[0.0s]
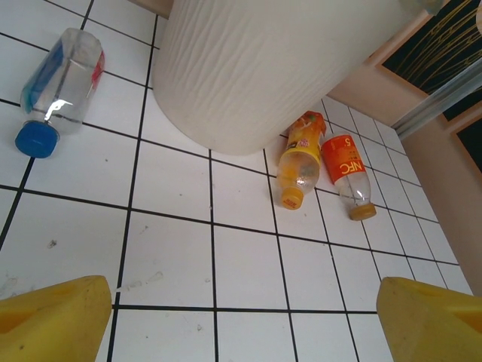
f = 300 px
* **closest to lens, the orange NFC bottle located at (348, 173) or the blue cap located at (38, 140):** The blue cap
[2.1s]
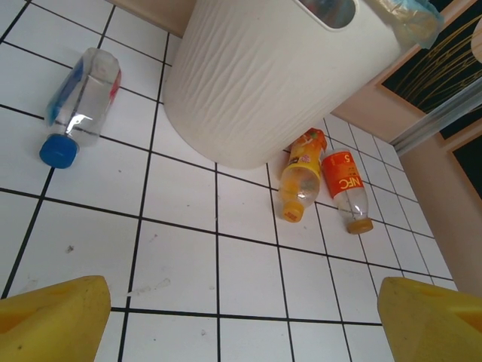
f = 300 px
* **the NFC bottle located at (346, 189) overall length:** 153 millimetres
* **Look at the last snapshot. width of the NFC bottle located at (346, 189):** 58 millimetres
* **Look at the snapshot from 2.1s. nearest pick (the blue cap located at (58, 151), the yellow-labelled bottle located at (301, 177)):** The blue cap
